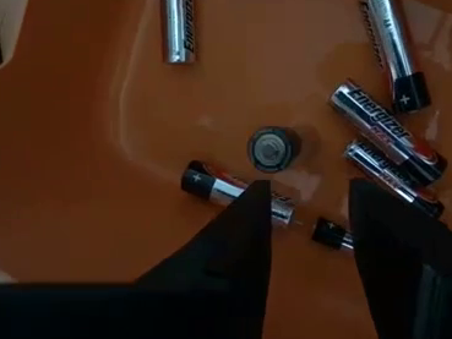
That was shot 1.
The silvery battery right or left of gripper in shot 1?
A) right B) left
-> A
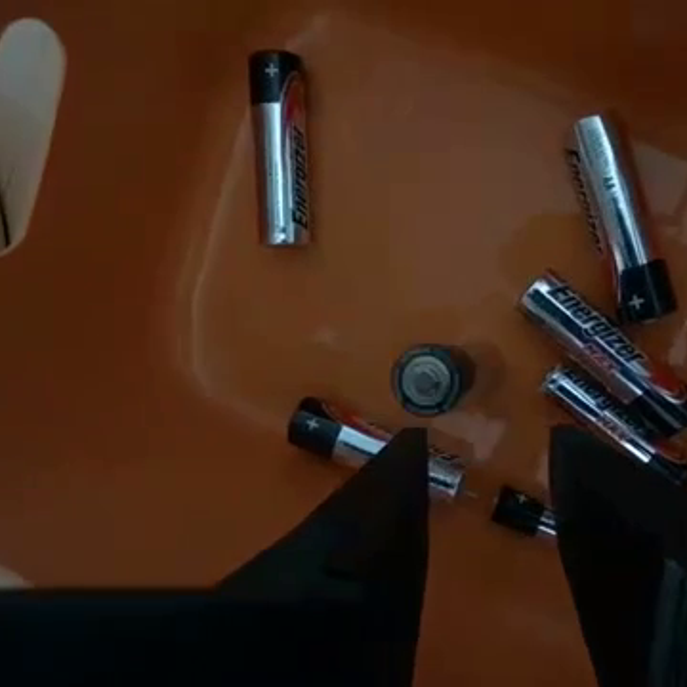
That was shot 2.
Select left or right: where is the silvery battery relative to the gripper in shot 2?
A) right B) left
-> A
